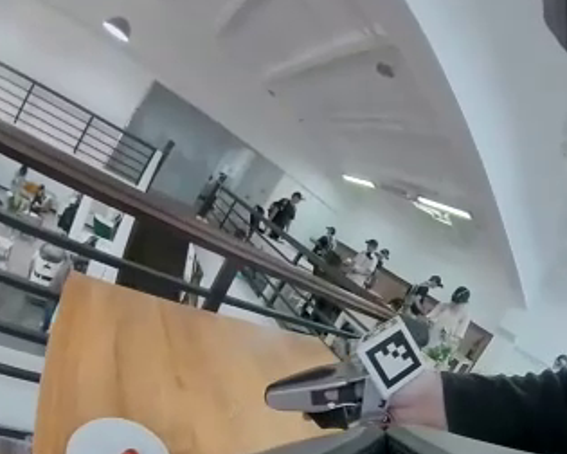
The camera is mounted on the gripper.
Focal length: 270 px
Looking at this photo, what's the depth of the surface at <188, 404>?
43.2 cm

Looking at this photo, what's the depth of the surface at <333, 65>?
350.2 cm

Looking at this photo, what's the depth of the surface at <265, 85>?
530.3 cm

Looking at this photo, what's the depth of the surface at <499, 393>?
20.7 cm

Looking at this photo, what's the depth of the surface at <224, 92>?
511.3 cm

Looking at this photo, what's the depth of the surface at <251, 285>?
331.8 cm

